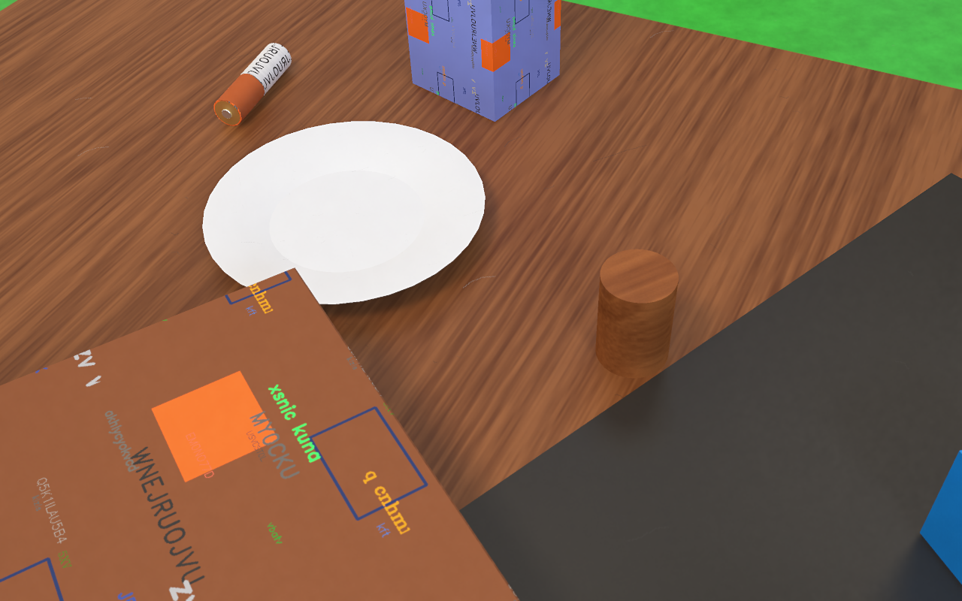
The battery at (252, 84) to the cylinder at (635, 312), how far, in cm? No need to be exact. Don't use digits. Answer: Thirty centimetres.
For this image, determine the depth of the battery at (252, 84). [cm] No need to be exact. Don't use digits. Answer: Sixty-two centimetres.
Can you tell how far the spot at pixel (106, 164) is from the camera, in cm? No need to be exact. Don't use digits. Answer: Fifty-nine centimetres.
